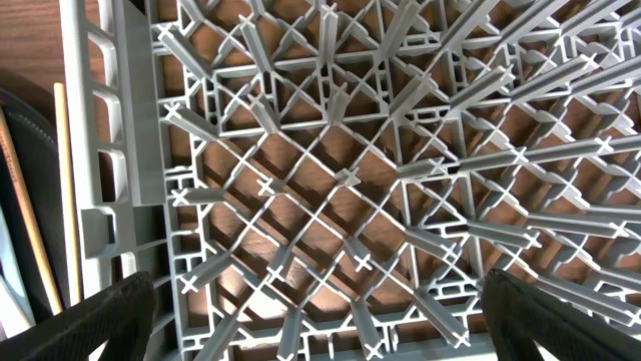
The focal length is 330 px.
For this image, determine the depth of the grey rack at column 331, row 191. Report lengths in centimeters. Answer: 27.7
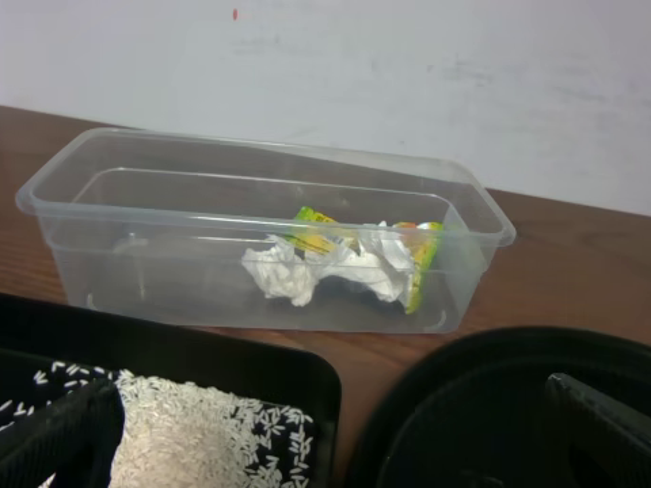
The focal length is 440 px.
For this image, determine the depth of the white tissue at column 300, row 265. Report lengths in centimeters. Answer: 29.8
